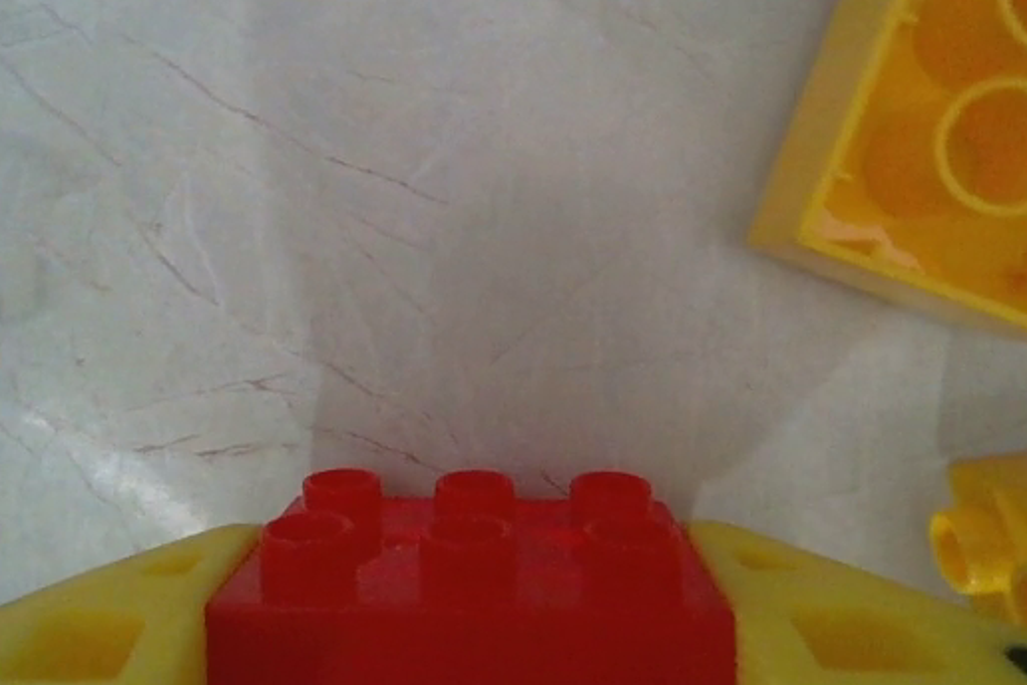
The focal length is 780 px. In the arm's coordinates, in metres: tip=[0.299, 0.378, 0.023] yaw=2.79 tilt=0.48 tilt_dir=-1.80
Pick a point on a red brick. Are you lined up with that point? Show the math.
Red brick: pixel (476, 594)
Spot straight below the gripper: (467, 570)
Offset right in the image ≈ 0.002 m
Offset up in the image ≈ 0.007 m (measured in the arm's xy plane; from this camera angle, the point appears below the landing spot)
Image right, in the arm's axes = (cos(yaw), sin(yaw)) = (cos(2.79), sin(2.79)) = (-0.939, 0.344)
Image up, in the arm's axes = (-sin(yaw), cos(yaw)) = (-0.344, -0.939)
Move = offset right * image right + offset up * image up = 0.002 * (-0.939, 0.344) + 0.007 * (-0.344, -0.939) = (-0.004, -0.006) m
Goal = tip + move = (0.299, 0.378) + (-0.004, -0.006) = (0.295, 0.372) m
Length of the move = sqrt((-0.004)^2 + (-0.006)^2) = 0.007 m
Lined up (within 0.02 m)? 0.007 < 0.02, so yes
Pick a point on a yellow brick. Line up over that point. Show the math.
Yellow brick: pixel (962, 94)
Spot straight below the gripper: (467, 570)
Offset right in the image ≈ 0.049 m
Offset up in the image ≈ 0.052 m
Image right, in the arm's axes = (cos(yaw), sin(yaw)) = (cos(2.79), sin(2.79)) = (-0.939, 0.344)
Image up, in the arm's axes = (-sin(yaw), cos(yaw)) = (-0.344, -0.939)
Move = offset right * image right + offset up * image up = 0.049 * (-0.939, 0.344) + 0.052 * (-0.344, -0.939) = (-0.064, -0.032) m
Goal = tip + move = (0.299, 0.378) + (-0.064, -0.032) = (0.235, 0.346) m
Length of the move = sqrt((-0.064)^2 + (-0.032)^2) = 0.072 m
Lined up before moving (within 0.02 m)? 0.072 >= 0.02, so no
